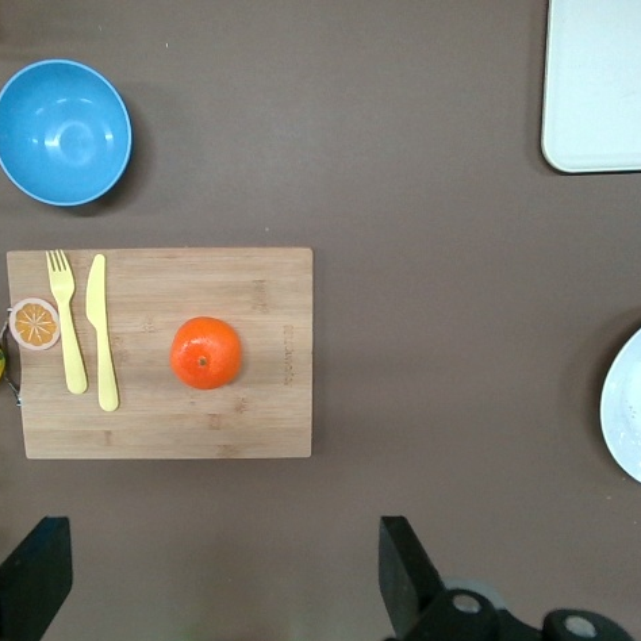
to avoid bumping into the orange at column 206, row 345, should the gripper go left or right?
Right
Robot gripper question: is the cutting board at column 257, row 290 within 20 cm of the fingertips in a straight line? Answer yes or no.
No
